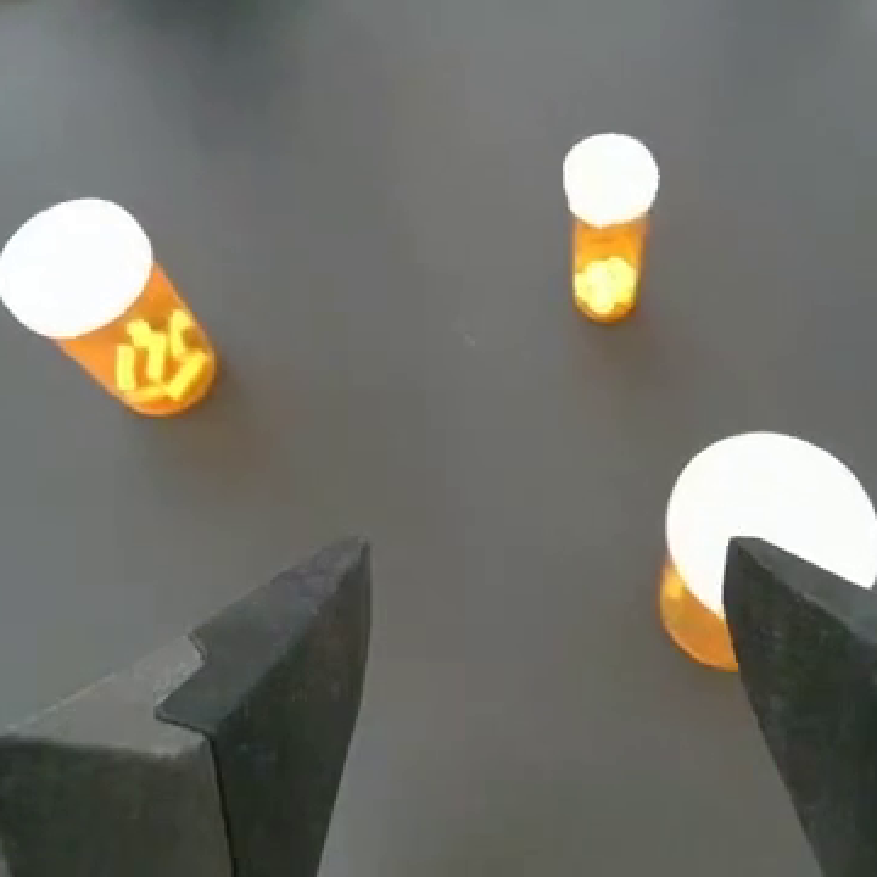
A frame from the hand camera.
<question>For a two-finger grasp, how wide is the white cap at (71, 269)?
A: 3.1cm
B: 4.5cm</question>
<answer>B</answer>
